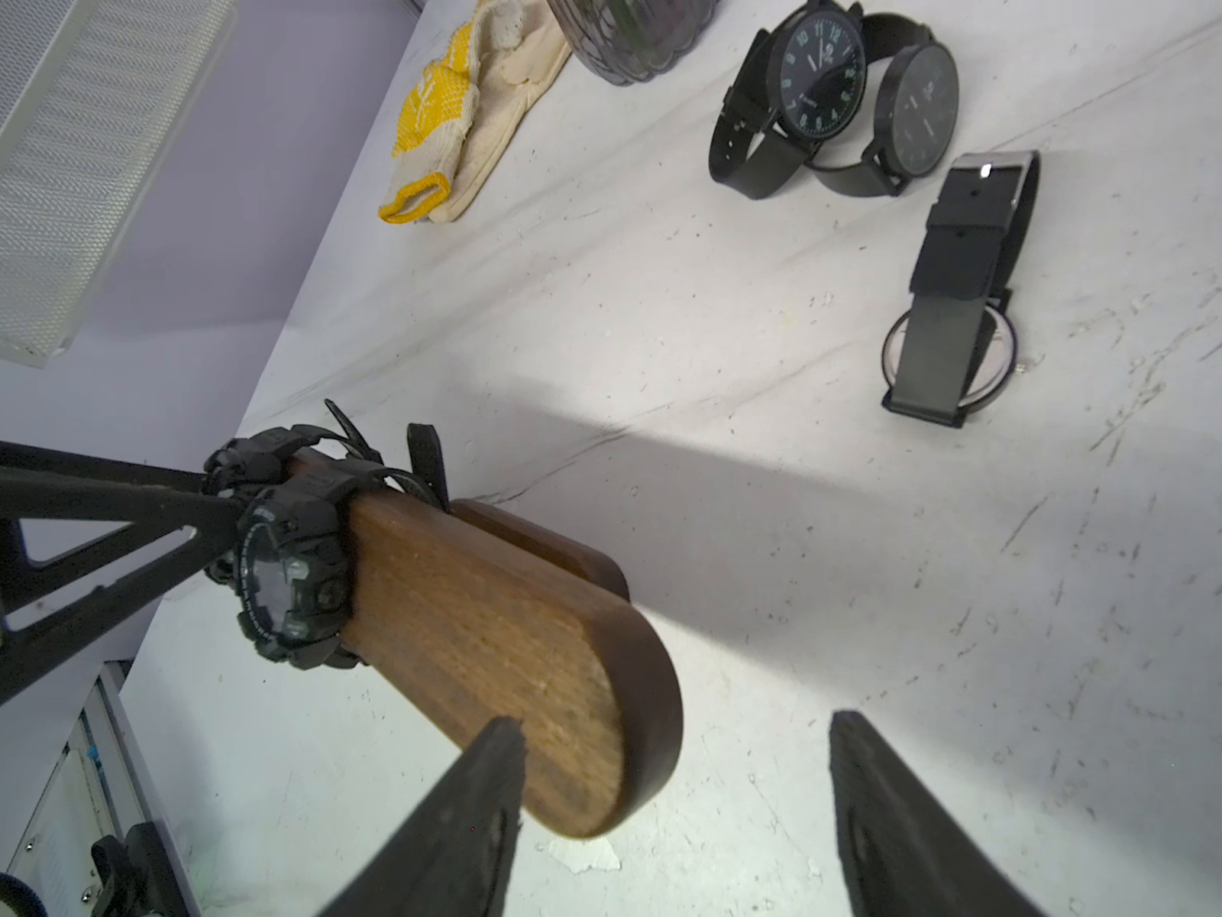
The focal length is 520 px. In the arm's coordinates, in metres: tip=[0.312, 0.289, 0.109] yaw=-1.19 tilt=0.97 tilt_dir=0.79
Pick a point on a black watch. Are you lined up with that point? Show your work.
Black watch: pixel (916, 112)
Spot straight below the gripper: (814, 715)
Offset right in the image ≈ 0.065 m
Offset up in the image ≈ 0.184 m
Image right, in the arm's axes = (cos(yaw), sin(yaw)) = (cos(-1.19), sin(-1.19)) = (0.372, -0.928)
Image up, in the arm's axes = (-sin(yaw), cos(yaw)) = (0.928, 0.372)
Move = offset right × image right + offset up × image up = 0.065 × (0.372, -0.928) + 0.184 × (0.928, 0.372) = (0.195, 0.008) m
Goal = tip + move = (0.312, 0.289) + (0.195, 0.008) = (0.507, 0.297) m
Distance to move = √(0.195² + 0.008²) = 0.195 m
Lined up (within 0.02 m)? 0.195 ≥ 0.02, so no
